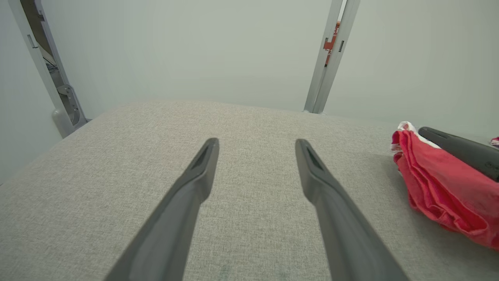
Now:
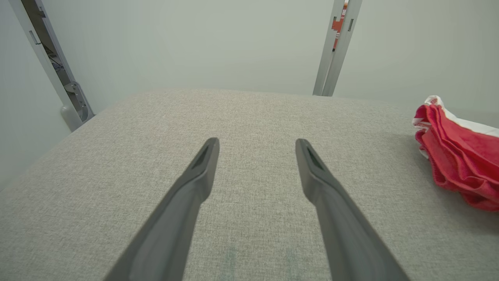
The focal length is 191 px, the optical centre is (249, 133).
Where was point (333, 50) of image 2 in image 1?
[325, 65]
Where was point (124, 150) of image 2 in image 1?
[114, 160]
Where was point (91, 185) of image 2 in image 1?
[79, 194]
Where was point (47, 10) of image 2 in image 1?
[46, 14]
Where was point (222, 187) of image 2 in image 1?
[208, 202]
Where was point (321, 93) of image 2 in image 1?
[311, 108]
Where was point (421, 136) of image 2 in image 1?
[398, 159]
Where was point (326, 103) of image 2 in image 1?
[314, 120]
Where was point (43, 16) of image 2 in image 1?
[42, 20]
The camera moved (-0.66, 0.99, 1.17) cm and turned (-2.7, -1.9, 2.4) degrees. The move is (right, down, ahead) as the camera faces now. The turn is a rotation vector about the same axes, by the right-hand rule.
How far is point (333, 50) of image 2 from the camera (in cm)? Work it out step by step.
Match in image 1: (325, 65)
Lens distortion: small
With the camera's turn undone = (325, 65) rotated by (2.7, 1.9, -2.4) degrees = (331, 50)
Disparity in x = 331 - 333 = -2 px, too small to triangulate
Estimated depth ≈ 63.1 cm
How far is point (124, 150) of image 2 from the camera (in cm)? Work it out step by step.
Match in image 1: (114, 160)
Lens distortion: small
With the camera's turn undone = (114, 160) rotated by (2.7, 1.9, -2.4) degrees = (125, 156)
Disparity in y = 156 - 150 = 6 px, too small to triangulate
Estimated depth ≈ 25.5 cm
